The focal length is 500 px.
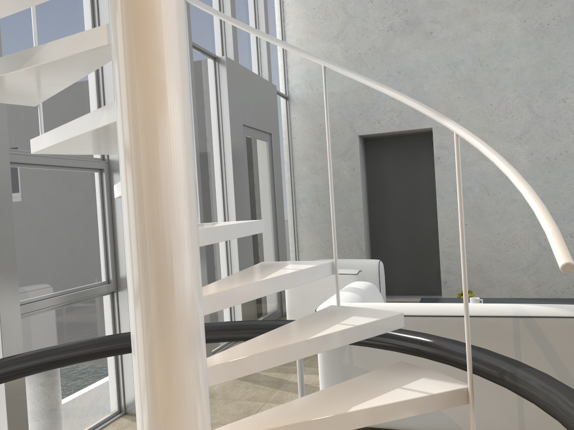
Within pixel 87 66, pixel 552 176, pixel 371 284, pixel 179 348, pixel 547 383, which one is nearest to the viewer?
pixel 179 348

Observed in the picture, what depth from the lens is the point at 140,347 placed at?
130 centimetres

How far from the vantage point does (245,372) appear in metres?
1.53

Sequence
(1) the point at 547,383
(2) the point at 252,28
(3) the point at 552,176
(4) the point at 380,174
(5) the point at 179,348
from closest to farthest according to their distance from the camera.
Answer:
(5) the point at 179,348 → (1) the point at 547,383 → (2) the point at 252,28 → (3) the point at 552,176 → (4) the point at 380,174

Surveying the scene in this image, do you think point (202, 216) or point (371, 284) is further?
point (202, 216)

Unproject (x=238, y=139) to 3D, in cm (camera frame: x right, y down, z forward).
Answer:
(-47, -74, 482)

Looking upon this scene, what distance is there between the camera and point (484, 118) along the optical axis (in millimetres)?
5780

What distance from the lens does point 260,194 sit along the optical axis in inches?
211

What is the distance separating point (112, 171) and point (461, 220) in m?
2.25

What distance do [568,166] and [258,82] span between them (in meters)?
3.55

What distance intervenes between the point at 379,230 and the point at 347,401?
507 centimetres

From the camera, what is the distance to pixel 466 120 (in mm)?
5849

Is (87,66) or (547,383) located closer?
(547,383)

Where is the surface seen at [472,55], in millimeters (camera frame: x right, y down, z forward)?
(2168, -1861, 5800)

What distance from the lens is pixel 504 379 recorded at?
1.62 metres

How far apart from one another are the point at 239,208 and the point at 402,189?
8.59 ft

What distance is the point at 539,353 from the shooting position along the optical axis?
7.50 ft

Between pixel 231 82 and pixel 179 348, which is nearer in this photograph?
pixel 179 348

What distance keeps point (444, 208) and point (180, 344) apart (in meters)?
5.16

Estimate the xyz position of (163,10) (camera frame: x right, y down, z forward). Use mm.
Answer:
(-321, -532, 1290)

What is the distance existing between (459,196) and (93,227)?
7.32 ft

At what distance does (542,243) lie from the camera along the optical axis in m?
5.63

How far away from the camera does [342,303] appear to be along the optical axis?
8.76 ft
